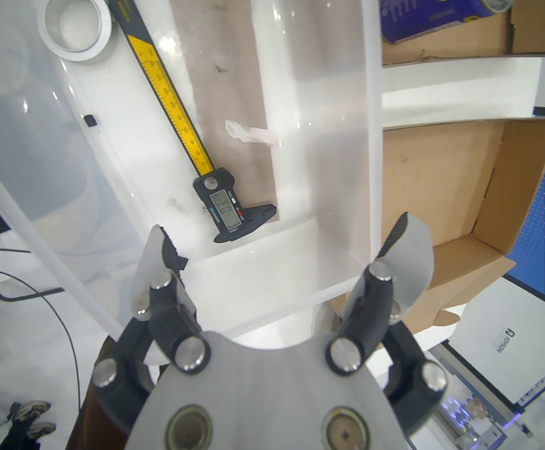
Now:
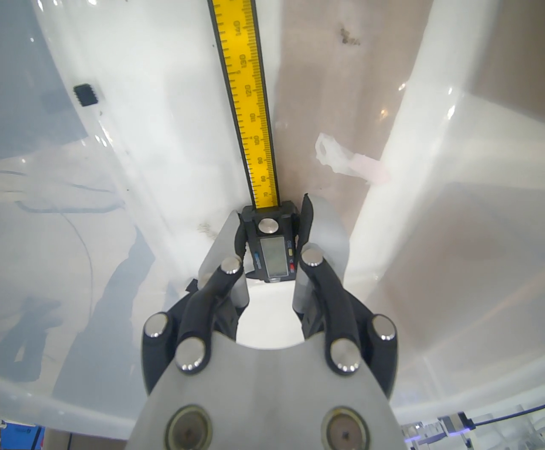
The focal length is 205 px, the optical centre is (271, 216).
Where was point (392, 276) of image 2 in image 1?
[320, 216]
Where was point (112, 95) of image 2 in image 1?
[105, 120]
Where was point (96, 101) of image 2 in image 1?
[96, 124]
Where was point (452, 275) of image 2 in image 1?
[332, 180]
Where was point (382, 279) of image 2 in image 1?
[318, 223]
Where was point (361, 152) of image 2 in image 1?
[254, 126]
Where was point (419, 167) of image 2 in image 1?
[294, 129]
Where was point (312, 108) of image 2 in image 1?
[216, 107]
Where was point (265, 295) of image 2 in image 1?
[235, 263]
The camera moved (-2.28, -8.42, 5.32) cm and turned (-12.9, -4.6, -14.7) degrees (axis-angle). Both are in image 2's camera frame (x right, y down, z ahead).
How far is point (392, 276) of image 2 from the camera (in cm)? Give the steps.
Match in image 1: (320, 216)
Lens distortion: small
Without the rotation = (320, 216) rotated by (12.9, 4.6, 14.7) degrees = (343, 184)
Disparity in y = 184 - 276 = -92 px
Pixels from centre = 184 - 216 = -32 px
Depth = (focal length * move down - pixels from centre * move ahead) / disparity = (205 * (-8.42) - (-32) * 5.32) / (-92) = (-1726.1 - (-170.24)) / (-92) = -1555.86 / (-92) = 16.9 cm
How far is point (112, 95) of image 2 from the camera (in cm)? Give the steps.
Match in image 1: (105, 120)
Lens distortion: too large to triangulate
Depth by eye: about 8.1 cm
